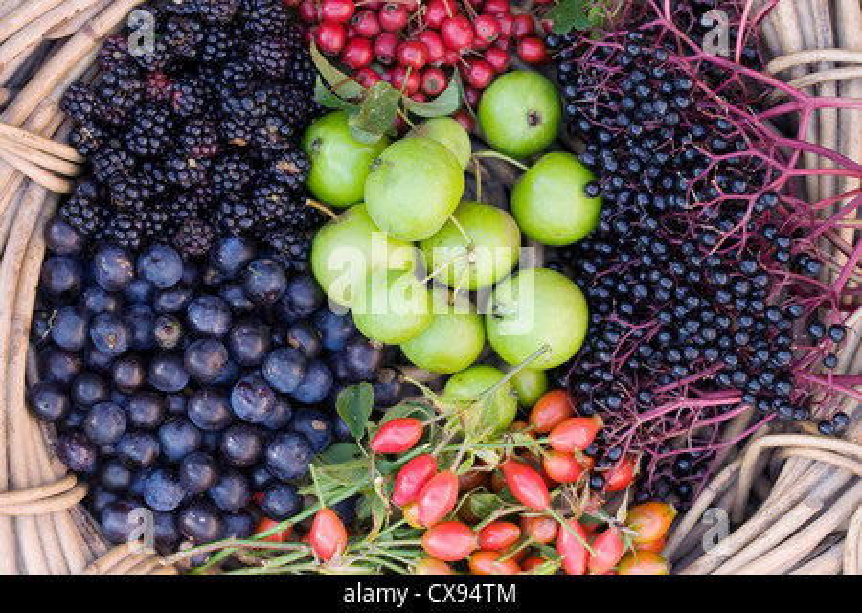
Estimate the distance from the camera to the green leaf near (x=376, y=113). (Unit: millimetres) Maybe 311 mm.
The ripe black blackberry near (x=242, y=115) — depth? (Unit: millimetres) Somewhere near 308 mm.
Any idea how wide the green crab apple near (x=355, y=253) is? (Unit: millimetres) I'd put it at 31 mm.
How wide is the blackberry near (x=119, y=92), so I know how far to open the claw? (Unit: millimetres) Something like 13 mm.
What gripper opening do I need for the ripe black blackberry near (x=242, y=115)? (Unit: millimetres) That'd be about 17 mm.
